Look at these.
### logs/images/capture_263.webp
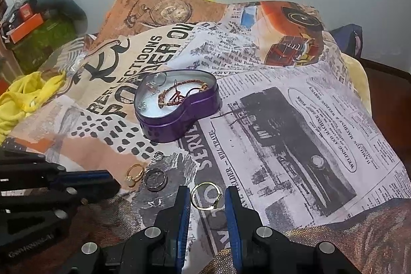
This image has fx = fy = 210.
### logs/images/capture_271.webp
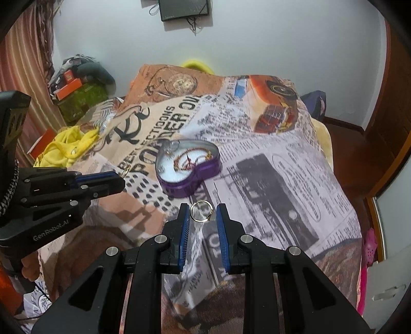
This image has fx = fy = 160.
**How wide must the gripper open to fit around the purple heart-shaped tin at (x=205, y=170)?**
99 millimetres.

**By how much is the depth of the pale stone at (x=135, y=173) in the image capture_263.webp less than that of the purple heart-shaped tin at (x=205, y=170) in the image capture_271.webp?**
34 millimetres.

